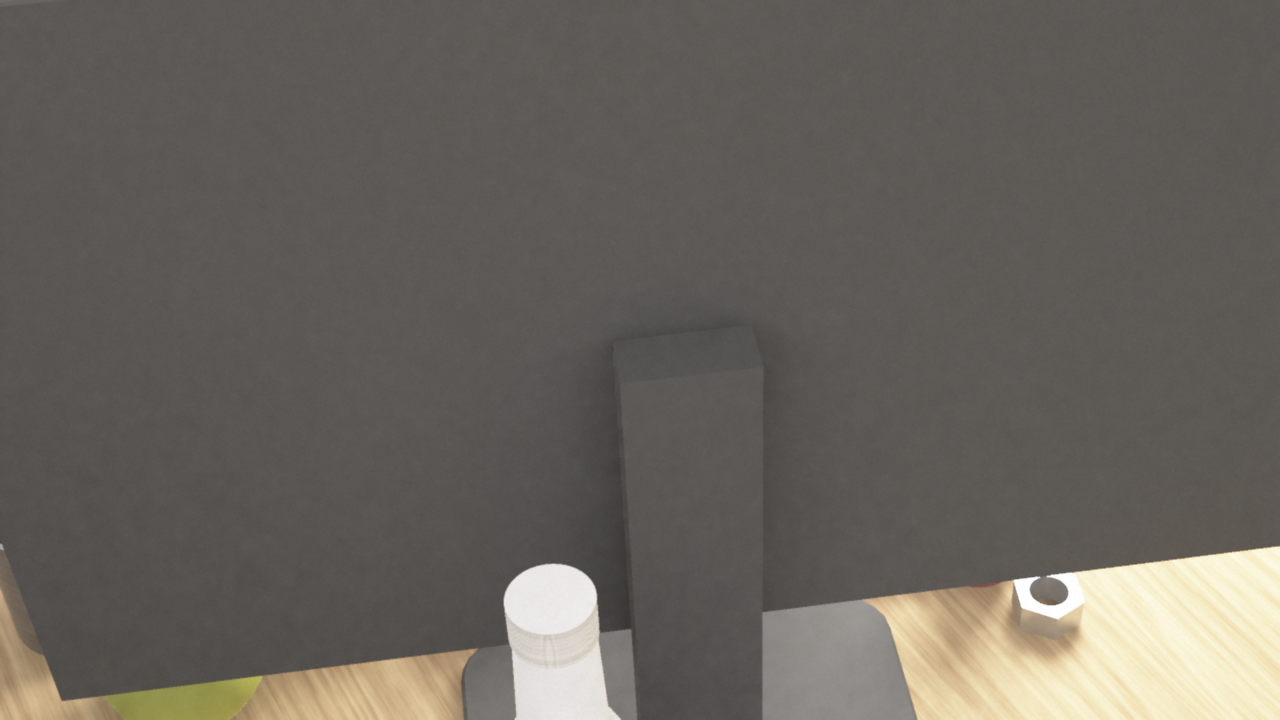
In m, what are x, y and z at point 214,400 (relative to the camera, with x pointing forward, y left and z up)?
(0.750, 0.164, -0.016)

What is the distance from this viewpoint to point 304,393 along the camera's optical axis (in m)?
0.754

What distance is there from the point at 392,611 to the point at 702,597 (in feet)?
0.444

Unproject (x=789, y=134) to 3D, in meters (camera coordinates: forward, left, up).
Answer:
(0.702, -0.054, 0.081)

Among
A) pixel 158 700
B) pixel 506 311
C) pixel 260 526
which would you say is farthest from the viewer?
pixel 158 700

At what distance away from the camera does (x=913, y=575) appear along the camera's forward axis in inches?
34.32

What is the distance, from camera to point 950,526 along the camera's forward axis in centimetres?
85.3

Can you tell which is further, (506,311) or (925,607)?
(925,607)

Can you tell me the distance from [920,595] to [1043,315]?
280 millimetres

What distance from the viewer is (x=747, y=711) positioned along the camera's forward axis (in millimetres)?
878

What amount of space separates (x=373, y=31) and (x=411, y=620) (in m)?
0.298

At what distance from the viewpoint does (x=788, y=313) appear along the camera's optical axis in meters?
0.759

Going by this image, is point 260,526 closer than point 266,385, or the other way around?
point 266,385

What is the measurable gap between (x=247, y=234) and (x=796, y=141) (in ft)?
0.659

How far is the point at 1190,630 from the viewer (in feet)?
3.262

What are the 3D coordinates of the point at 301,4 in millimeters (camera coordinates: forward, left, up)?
(642, 112, 117)

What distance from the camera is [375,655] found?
860mm

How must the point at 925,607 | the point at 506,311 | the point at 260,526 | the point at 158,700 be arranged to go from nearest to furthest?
the point at 506,311
the point at 260,526
the point at 158,700
the point at 925,607

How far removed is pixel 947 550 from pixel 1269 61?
0.868ft

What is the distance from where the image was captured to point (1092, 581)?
1021 mm

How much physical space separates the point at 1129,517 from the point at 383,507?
1.081ft

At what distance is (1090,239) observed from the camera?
0.754 metres
